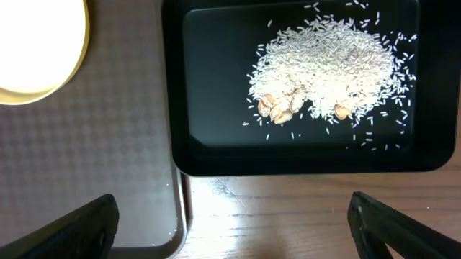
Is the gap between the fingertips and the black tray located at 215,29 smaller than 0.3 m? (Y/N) Y
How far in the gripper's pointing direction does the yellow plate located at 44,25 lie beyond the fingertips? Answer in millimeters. 218 mm
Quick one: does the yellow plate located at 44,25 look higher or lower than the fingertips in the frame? higher
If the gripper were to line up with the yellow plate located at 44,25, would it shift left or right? left
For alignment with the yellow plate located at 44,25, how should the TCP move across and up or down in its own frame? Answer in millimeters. left 213 mm, up 69 mm
